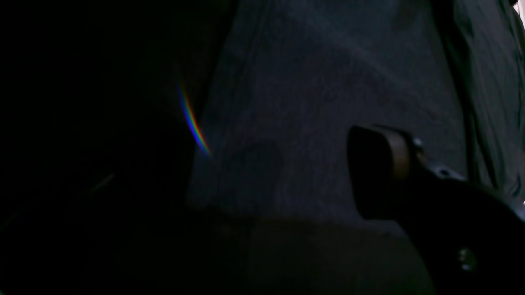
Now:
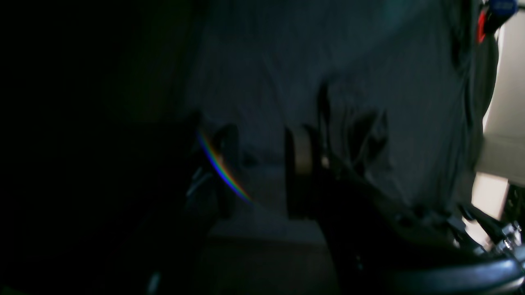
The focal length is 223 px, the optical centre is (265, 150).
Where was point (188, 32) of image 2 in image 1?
out of view
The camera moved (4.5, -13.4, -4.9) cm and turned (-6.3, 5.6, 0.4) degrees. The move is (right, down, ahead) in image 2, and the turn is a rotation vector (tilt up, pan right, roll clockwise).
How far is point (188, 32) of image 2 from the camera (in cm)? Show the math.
Same point in image 1: out of view, so can't triangulate
Estimated depth ≈ 14.3 cm
